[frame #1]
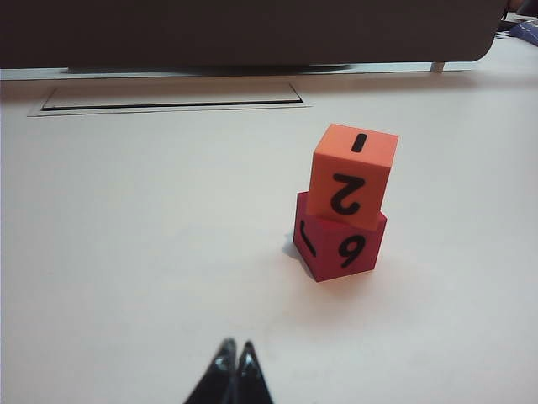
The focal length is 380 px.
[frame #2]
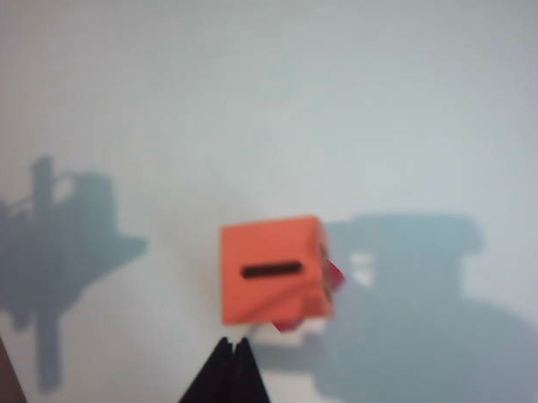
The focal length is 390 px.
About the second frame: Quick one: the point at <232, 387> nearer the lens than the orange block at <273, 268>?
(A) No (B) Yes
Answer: B
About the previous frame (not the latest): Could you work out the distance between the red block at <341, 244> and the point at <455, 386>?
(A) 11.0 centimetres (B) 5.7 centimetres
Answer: A
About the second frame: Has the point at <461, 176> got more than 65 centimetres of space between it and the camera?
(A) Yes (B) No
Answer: B
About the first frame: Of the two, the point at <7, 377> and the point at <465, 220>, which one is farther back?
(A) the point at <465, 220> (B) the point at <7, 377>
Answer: A
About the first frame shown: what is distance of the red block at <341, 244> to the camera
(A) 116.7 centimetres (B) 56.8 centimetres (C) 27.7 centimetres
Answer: C
